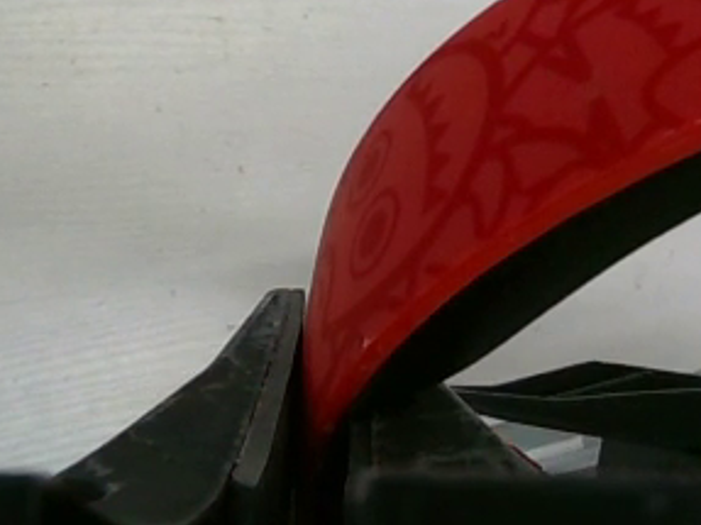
<question>Is the point at (443,333) at a shallower depth than the point at (164,69)?</question>
<answer>yep</answer>
<question>Is the point at (128,81) less than 20 cm away from where the picture was taken?</question>
<answer>nope</answer>
<question>Order the point at (135,228) and the point at (370,220) by distance to the camera: which is closest?</question>
<answer>The point at (370,220) is closer to the camera.</answer>
<question>Estimate the distance between the camera and the point at (594,289). Use cm.</question>
<answer>Roughly 48.1 cm from the viewpoint.</answer>
<question>Is the gap between the camera and the point at (42,389) smaller than 20 cm?</question>
<answer>nope</answer>
<question>Estimate, in the real 3D scene, the distance from the point at (594,289) to the point at (370,220). Use cm.</question>
<answer>About 40.3 cm apart.</answer>
<question>How far would I have to move to get from the point at (135,228) to the point at (164,69) in a straight line, in cm?</question>
<answer>About 6.5 cm.</answer>
